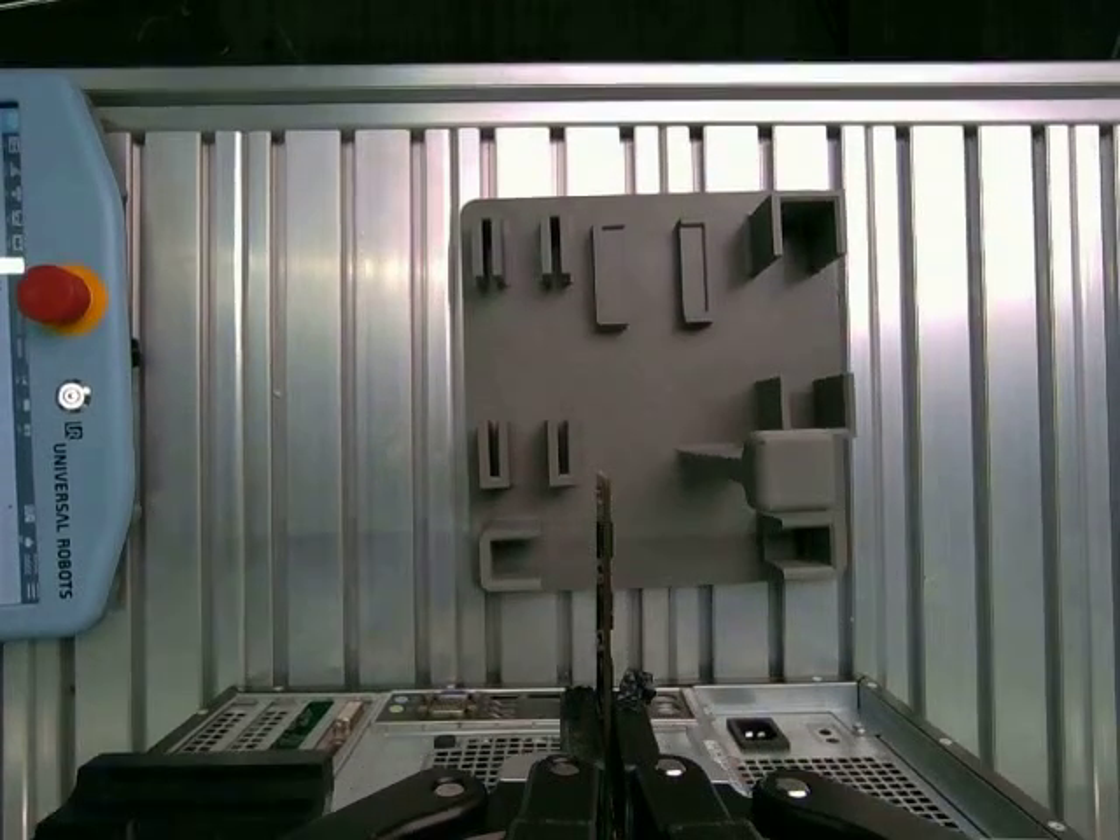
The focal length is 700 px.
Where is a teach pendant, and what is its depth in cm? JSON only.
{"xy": [60, 350], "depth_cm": 35.1}
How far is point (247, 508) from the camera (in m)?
0.383
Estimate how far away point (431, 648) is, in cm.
38.2
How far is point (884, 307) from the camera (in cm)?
39.0
